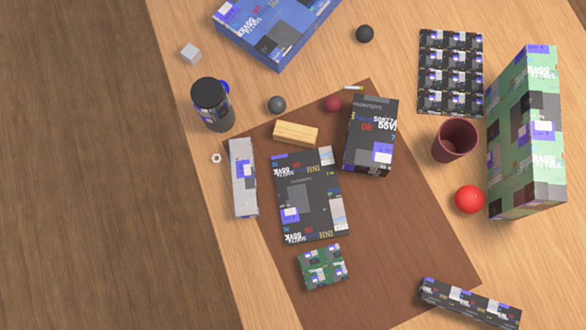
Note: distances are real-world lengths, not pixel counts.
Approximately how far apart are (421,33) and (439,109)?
0.19 m

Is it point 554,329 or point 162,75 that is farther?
point 162,75

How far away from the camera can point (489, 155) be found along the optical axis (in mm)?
1010

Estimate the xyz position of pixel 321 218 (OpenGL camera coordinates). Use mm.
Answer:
(60, -112, -986)

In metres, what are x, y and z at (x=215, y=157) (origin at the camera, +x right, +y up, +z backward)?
(-0.173, 0.017, -1.042)

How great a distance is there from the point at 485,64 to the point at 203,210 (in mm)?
1155

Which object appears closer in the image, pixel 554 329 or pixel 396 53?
pixel 554 329

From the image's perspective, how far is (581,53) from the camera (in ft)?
3.56

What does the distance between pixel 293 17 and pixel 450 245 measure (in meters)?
0.61

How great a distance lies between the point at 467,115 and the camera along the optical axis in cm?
103.8

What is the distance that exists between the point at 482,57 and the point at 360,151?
38.4cm

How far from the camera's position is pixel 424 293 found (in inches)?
36.02

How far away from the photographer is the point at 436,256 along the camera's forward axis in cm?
97.1

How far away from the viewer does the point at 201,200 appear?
1828mm

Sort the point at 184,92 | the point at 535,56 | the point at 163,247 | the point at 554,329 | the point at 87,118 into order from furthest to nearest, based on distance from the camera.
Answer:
the point at 87,118, the point at 163,247, the point at 184,92, the point at 554,329, the point at 535,56

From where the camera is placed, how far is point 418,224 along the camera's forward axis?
990mm

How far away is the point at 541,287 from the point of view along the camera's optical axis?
37.37 inches
